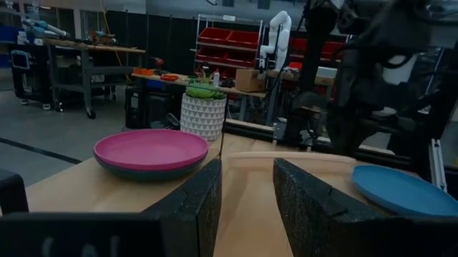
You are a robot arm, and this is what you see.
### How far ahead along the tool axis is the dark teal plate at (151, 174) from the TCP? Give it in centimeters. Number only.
21.6

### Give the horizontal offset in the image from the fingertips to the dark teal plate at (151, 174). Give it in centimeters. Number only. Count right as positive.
-13.4

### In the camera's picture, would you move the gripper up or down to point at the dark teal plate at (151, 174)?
down

